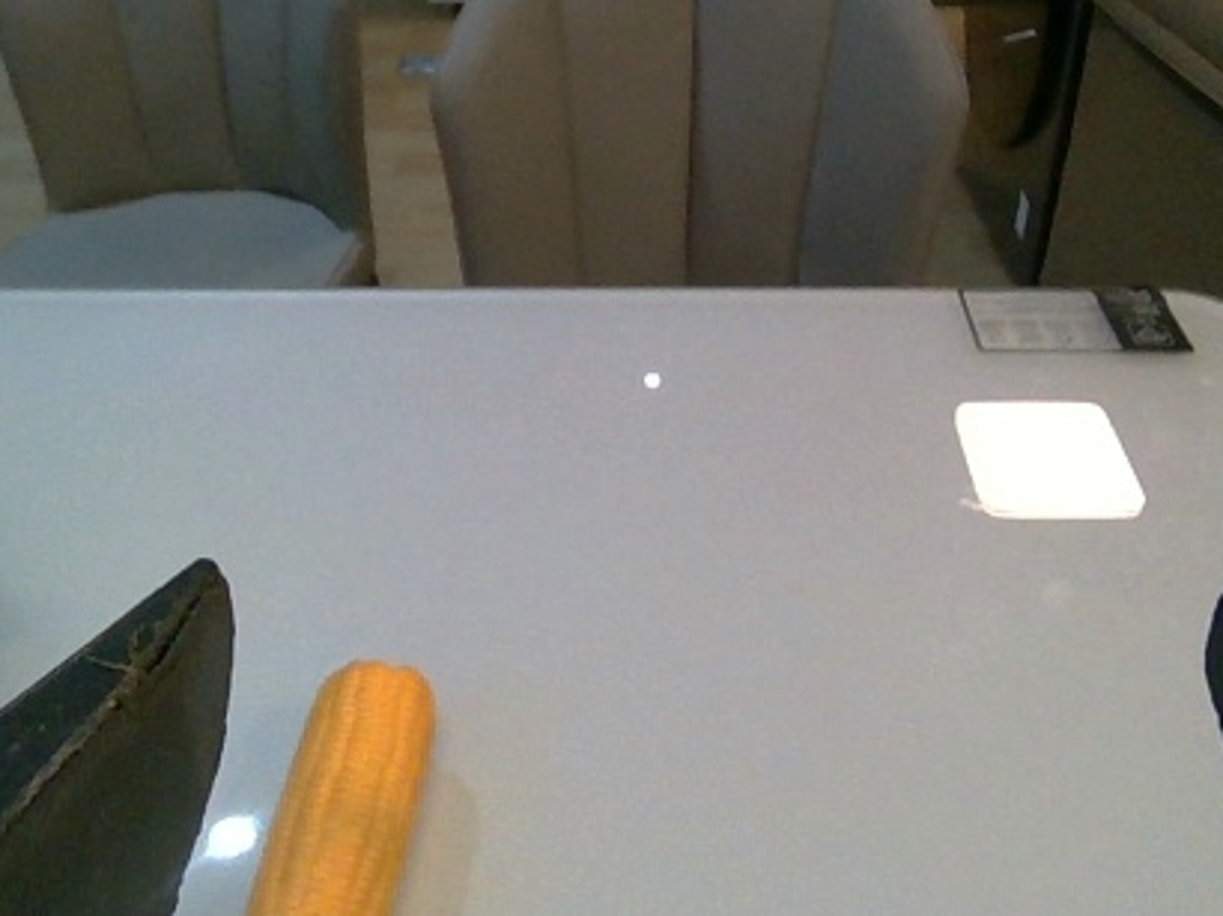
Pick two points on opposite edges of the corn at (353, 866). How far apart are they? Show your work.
Physical size: about 4.8 cm
Edge pixels: (268, 843), (400, 880)
Apparent size = sqrt((400 - 268)^2 + (880 - 843)^2) = 137 px
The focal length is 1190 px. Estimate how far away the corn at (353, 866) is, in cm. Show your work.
Distance = focal length * physical size / apparent size = 1190 * 4.8 / 137 = 41.7 cm
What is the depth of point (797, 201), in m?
1.06
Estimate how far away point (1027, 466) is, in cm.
67.3
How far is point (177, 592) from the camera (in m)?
0.09
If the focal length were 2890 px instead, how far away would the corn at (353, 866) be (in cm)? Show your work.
Distance = focal length * physical size / apparent size = 2890 * 4.8 / 137 = 101.3 cm
